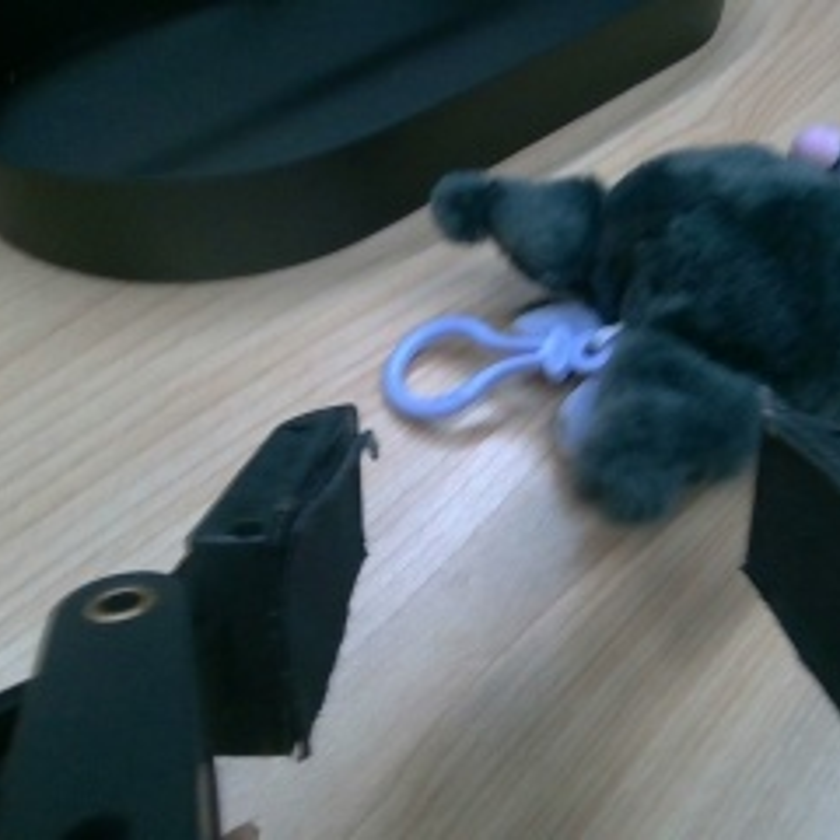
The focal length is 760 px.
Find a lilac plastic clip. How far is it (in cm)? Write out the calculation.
Location: (554, 341)
Edge pixels: (386, 384), (597, 320)
Span in pixels = sqrt((597 - 386)^2 + (384 - 320)^2) = 220 px
Real span: about 4.8 cm
Distance from the camera = focal length * real span / span in pixels = 760 * 4.8 / 220 = 16.6 cm
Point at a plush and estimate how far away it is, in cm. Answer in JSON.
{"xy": [736, 253], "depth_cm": 13.7}
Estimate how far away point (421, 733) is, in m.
0.13
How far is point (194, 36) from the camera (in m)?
0.27
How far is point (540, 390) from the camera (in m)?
0.17
